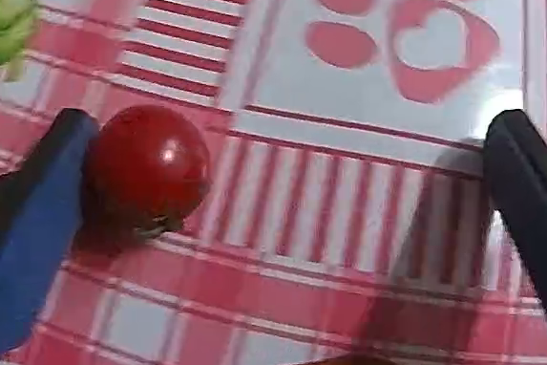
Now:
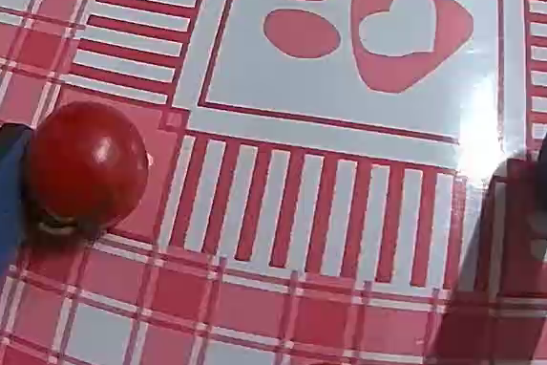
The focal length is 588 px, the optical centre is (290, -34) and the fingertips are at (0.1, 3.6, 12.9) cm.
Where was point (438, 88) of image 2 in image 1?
[468, 100]
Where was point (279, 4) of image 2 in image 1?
[320, 16]
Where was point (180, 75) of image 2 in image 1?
[225, 78]
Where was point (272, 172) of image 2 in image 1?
[312, 173]
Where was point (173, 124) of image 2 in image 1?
[217, 125]
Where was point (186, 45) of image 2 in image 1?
[231, 51]
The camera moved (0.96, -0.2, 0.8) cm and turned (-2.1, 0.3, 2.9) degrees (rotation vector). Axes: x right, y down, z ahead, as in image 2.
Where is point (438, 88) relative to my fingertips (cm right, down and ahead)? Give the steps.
Same point in image 1: (468, 100)
Lens distortion: too large to triangulate
Estimated depth: about 12.2 cm
Right of the camera = (x - centre x) * depth / focal length = (438 - 290) * 12.2 / 588 = 3.1 cm
Down from the camera = (y - centre y) * depth / focal length = (88 - (-34)) * 12.2 / 588 = 2.5 cm
Offset = (right, down, depth) - fingertips = (3.1, 2.5, 12.2) - (0.1, 3.6, 12.9) = (3.0, -1.1, -0.7) cm
Between the fingers? maybe
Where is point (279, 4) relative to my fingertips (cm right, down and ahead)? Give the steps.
Same point in image 1: (320, 16)
Lens distortion: small
Corrected for the turn = (320, 16) rotated by (2.1, -0.3, -2.9) degrees = (319, -7)
Parallax in x = 319 - 279 = 40 px
Pixels from centre = 319 - 290 = 29 px
Depth = (focal length * move right - pixels from centre * move ahead) / parallax = (588 * 0.96 - 29 * 0.8) / 40 = (564.48 - 23.2) / 40 = 541.28 / 40 = 13.5 cm
Right of the camera = (x - centre x) * depth / focal length = (279 - 290) * 13.5 / 588 = -0.3 cm
Down from the camera = (y - centre y) * depth / focal length = (4 - (-34)) * 13.5 / 588 = 0.9 cm
Offset = (right, down, depth) - fingertips = (-0.3, 0.9, 13.5) - (0.1, 3.6, 12.9) = (-0.4, -2.7, 0.6) cm
Between the fingers? no
